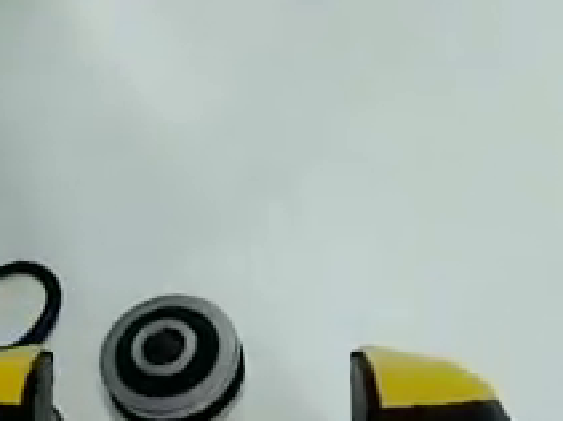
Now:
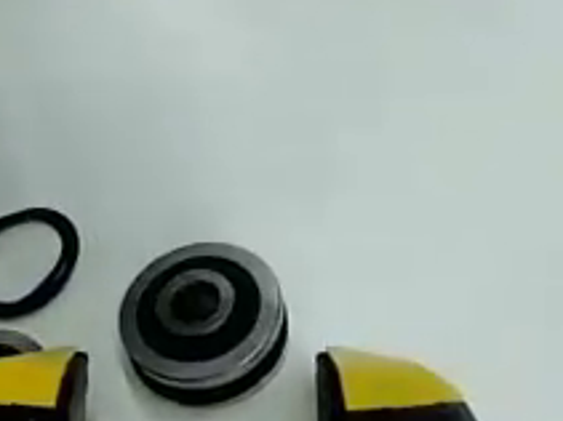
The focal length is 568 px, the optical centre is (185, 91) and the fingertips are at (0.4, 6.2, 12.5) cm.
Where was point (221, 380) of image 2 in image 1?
[187, 412]
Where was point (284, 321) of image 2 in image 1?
[240, 362]
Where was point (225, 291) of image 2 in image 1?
[189, 337]
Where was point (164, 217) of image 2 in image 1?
[136, 267]
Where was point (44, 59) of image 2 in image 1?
[21, 113]
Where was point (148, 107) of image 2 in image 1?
[120, 163]
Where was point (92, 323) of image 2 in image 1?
[76, 364]
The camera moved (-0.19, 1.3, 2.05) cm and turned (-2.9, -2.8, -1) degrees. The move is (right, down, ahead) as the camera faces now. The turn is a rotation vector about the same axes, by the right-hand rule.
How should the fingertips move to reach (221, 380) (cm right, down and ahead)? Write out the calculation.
In image 1: (187, 412)
Lens distortion: too large to triangulate
Depth: about 11.9 cm
Right of the camera: about 0.8 cm
Down from the camera: about 6.7 cm
From the fingertips = (right, down, depth) - fingertips = (0.8, 6.7, 11.9) - (0.4, 6.2, 12.5) = (0.4, 0.5, -0.6) cm
Between the fingers? yes
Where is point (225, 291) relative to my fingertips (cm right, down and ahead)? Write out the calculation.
In image 1: (189, 337)
Lens distortion: too large to triangulate
Depth: about 13.3 cm
Right of the camera: about 1.0 cm
Down from the camera: about 4.9 cm
From the fingertips = (right, down, depth) - fingertips = (1.0, 4.9, 13.3) - (0.4, 6.2, 12.5) = (0.6, -1.3, 0.8) cm
Between the fingers? maybe
